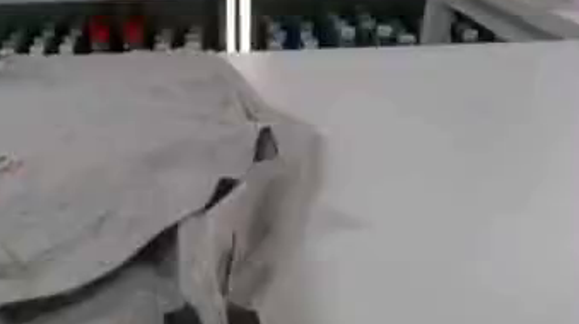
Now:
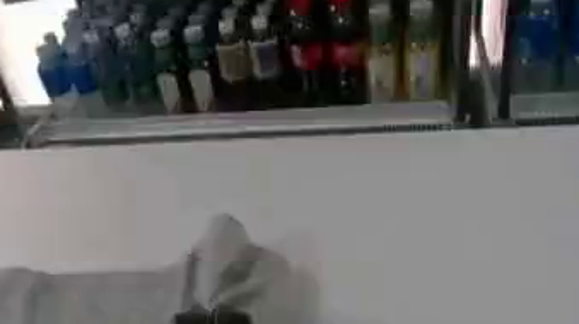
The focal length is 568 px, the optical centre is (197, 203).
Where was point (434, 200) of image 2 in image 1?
[180, 76]
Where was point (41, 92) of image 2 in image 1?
out of view
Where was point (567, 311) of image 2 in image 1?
[236, 104]
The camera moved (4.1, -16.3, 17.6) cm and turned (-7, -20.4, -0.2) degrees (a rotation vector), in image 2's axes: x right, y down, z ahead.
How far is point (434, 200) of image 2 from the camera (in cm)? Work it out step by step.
Same point in image 1: (180, 76)
Lens distortion: small
With the camera's turn undone = (180, 76) rotated by (7, 20.4, 0.2) degrees = (393, -9)
Shift in y = -9 − 200 = -209 px
Pixels from centre = -9 − 203 = -212 px
Depth = (focal length × move down − pixels from centre × move ahead) / shift = (568 × (-16.3) − (-212) × 17.6) / (-209) = (-9258.4 − (-3731.2)) / (-209) = -5527.2 / (-209) = 26.4 cm
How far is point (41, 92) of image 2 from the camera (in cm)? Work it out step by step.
Same point in image 1: out of view, so can't triangulate
Depth ≈ 213.8 cm
